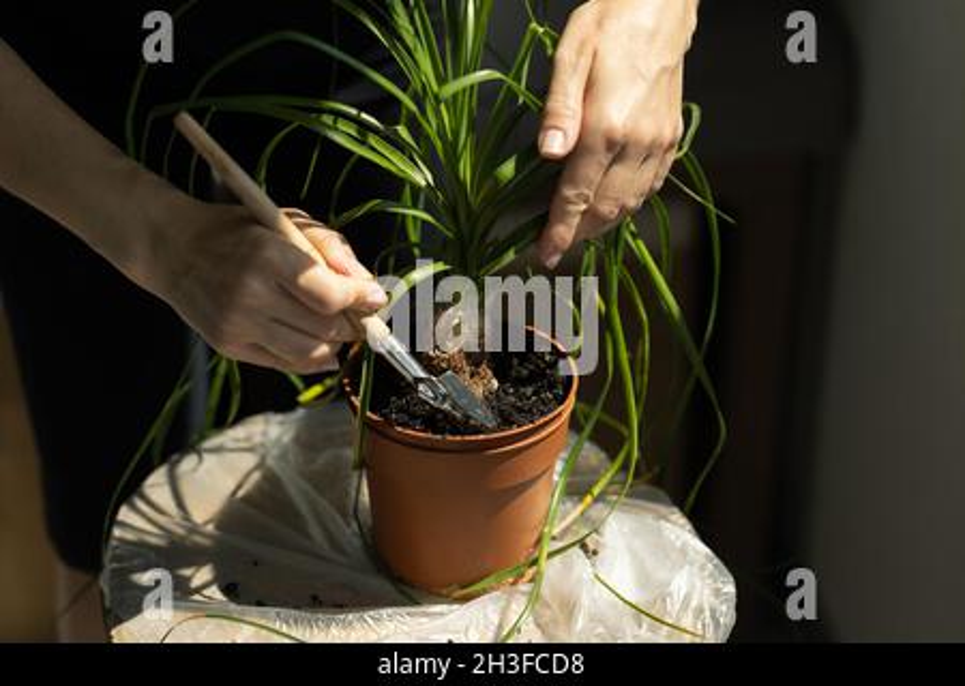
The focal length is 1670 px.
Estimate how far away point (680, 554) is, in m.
1.069
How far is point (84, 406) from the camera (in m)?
1.268
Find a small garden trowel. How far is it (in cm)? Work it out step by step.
Position in the image: (372, 326)
Edges: (179, 116), (483, 425)
Span in pixels = √((483 - 179)² + (425 - 116)²) = 433 px
Real span ≈ 24.1 cm
Depth = focal length × real span / span in pixels = 1670 × 24.1 / 433 = 92.9 cm
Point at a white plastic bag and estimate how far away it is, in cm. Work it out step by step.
Position in the image: (327, 582)
Edges: (116, 530), (734, 590)
Span in pixels = √((734 - 116)² + (590 - 530)²) = 621 px
Real span ≈ 39.3 cm
Depth = focal length × real span / span in pixels = 1670 × 39.3 / 621 = 105.7 cm
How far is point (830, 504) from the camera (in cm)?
132.9
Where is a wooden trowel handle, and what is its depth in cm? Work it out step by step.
Position in the image: (266, 213)
Edges: (179, 114), (384, 341)
Span in pixels = √((384 - 179)² + (341 - 114)²) = 306 px
Real span ≈ 15.9 cm
Depth = focal length × real span / span in pixels = 1670 × 15.9 / 306 = 86.8 cm
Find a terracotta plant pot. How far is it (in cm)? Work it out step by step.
Position in the image: (459, 496)
Edges: (374, 528), (565, 446)
Span in pixels = √((565 - 374)² + (528 - 446)²) = 208 px
Real span ≈ 12.2 cm
Depth = focal length × real span / span in pixels = 1670 × 12.2 / 208 = 98.0 cm
